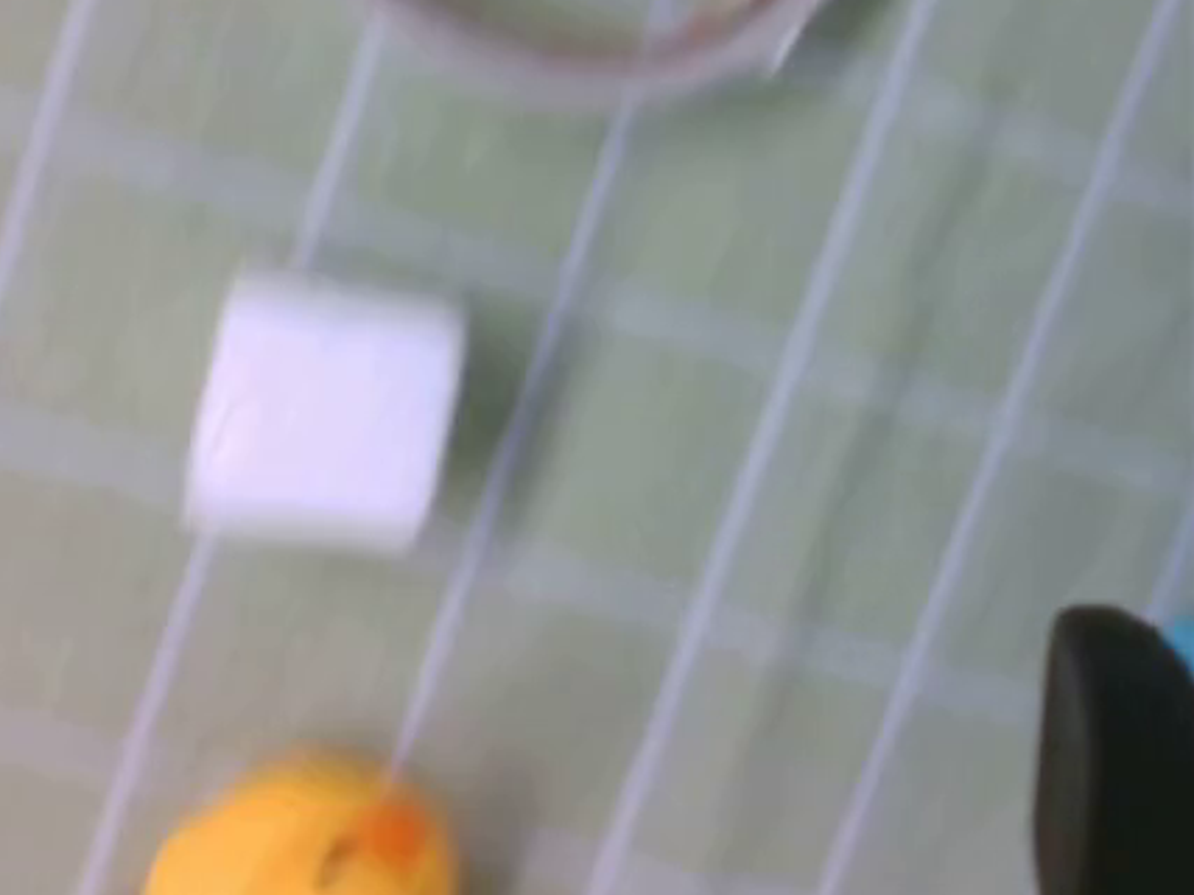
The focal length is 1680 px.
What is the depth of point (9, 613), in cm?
27.2
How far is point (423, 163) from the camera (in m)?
0.277
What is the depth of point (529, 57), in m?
0.279
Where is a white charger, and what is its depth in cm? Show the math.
Pixel: (328, 401)
Opposite edges: (206, 395), (445, 439)
Span in the image = √((445 - 206)² + (439 - 395)²) = 243 px
Physical span ≈ 3.6 cm
Distance from the camera = focal length · physical span / span in the image = 1680 · 3.6 / 243 = 24.9 cm
